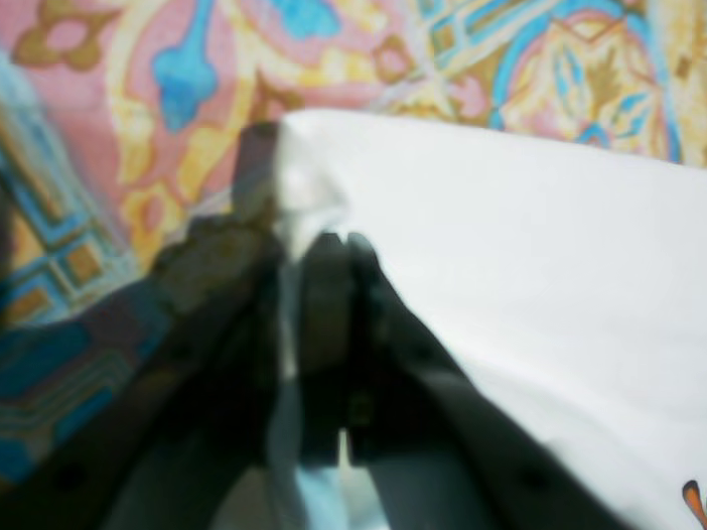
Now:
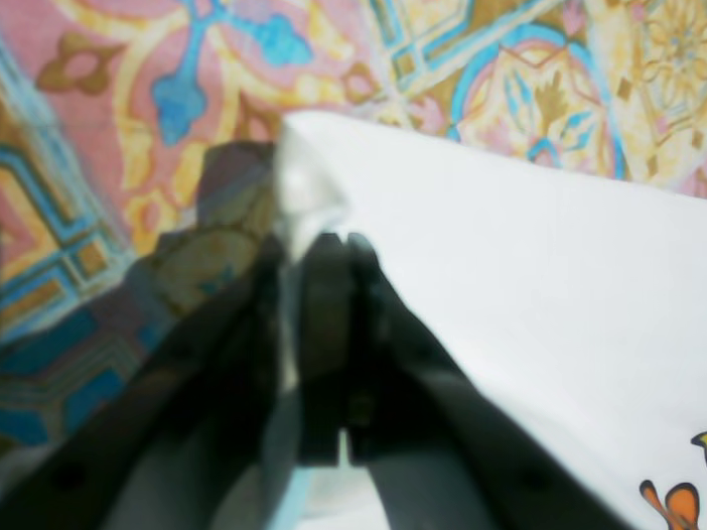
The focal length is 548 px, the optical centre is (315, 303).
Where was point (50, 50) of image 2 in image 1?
[28, 16]
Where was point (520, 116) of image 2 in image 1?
[569, 98]
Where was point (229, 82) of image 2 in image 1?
[243, 56]
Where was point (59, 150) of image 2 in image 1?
[42, 136]
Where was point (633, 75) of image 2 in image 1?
[694, 51]
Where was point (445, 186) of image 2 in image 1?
[487, 179]
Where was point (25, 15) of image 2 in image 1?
out of view
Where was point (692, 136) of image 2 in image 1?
out of view
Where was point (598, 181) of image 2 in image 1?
[652, 173]
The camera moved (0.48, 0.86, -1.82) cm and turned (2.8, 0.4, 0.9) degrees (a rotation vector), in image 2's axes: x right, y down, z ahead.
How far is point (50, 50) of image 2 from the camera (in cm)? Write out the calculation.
Same point in image 1: (28, 16)
Lens distortion: small
With the camera's turn undone = (28, 16) rotated by (-2.8, -0.4, -0.9) degrees = (26, 53)
Shift in x = 26 - 50 = -24 px
Pixels from centre = 26 - 315 = -289 px
Depth = (focal length * move right - pixels from centre * move ahead) / shift = (548 * 0.48 - (-289) * (-1.82)) / (-24) = (263.04 - 525.98) / (-24) = -262.94 / (-24) = 11.0 cm
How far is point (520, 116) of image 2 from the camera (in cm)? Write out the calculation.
Same point in image 1: (569, 98)
Lens distortion: small
With the camera's turn undone = (569, 98) rotated by (-2.8, -0.4, -0.9) degrees = (557, 125)
Shift in x = 557 - 520 = 37 px
Pixels from centre = 557 - 315 = 242 px
Depth = (focal length * move right - pixels from centre * move ahead) / shift = (548 * 0.48 - 242 * (-1.82)) / 37 = (263.04 - (-440.44)) / 37 = 703.48 / 37 = 19.0 cm
